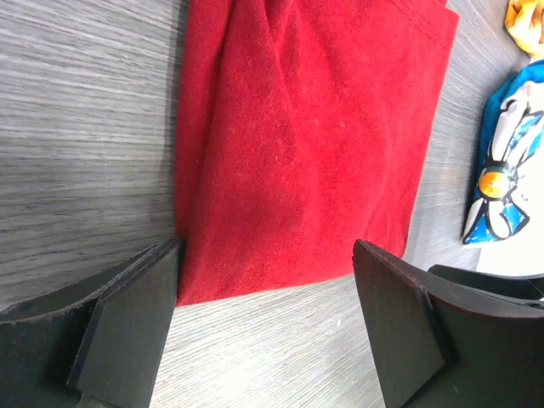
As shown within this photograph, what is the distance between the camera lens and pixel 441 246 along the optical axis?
454 millimetres

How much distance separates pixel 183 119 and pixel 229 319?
0.373 ft

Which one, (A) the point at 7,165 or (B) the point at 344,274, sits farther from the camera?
(B) the point at 344,274

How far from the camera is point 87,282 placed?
9.2 centimetres

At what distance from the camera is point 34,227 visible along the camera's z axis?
112mm

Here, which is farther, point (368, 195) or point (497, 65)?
point (497, 65)

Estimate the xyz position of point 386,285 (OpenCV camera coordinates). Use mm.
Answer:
(36, 25, 107)

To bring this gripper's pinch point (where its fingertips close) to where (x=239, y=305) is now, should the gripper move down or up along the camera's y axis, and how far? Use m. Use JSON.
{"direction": "down", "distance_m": 0.039}

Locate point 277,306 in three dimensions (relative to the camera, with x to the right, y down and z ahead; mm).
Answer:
(3, 66, 219)

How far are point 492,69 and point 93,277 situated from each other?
0.526 m

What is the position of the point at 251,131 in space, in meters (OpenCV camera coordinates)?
(-0.009, -0.032, 0.142)

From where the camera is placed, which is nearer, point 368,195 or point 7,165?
point 7,165

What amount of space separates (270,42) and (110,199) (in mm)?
92

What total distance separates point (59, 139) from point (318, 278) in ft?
0.497

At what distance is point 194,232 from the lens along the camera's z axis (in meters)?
0.141

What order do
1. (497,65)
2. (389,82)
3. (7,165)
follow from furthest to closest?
1. (497,65)
2. (389,82)
3. (7,165)

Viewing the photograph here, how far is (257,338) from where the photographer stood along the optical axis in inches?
8.34

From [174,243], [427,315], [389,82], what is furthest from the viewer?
[389,82]

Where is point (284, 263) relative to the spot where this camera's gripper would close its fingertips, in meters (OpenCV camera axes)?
(0.009, 0.012, 0.025)

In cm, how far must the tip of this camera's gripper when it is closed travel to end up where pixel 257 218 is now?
1.5

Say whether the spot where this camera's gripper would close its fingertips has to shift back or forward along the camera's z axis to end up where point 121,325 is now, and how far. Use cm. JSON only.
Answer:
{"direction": "back", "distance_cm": 6.0}

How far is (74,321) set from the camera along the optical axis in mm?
69

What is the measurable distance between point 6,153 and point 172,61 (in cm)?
6.6

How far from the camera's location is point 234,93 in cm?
14.1

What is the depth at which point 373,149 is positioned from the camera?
8.25 inches

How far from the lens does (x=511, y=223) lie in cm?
49.1

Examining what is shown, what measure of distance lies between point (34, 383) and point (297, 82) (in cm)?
15.1
